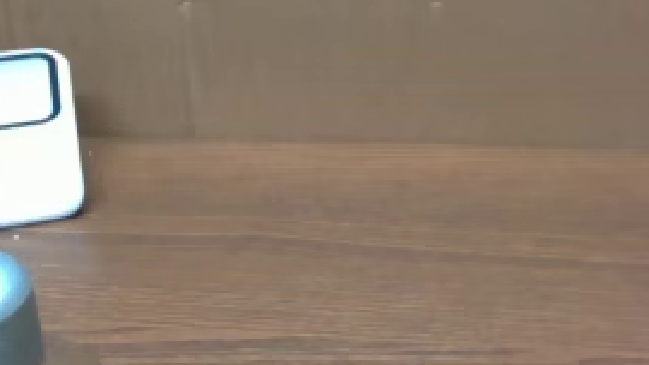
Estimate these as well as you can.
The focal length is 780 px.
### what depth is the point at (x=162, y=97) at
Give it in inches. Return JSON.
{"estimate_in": 25.1}

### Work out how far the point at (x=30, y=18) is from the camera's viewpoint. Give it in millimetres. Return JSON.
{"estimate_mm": 618}

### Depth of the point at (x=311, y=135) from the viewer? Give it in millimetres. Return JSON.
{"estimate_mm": 639}

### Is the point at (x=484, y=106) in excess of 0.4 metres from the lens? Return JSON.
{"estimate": true}

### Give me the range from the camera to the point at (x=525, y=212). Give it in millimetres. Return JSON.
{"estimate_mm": 528}

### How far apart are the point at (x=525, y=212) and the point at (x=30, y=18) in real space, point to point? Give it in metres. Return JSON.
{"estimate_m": 0.414}

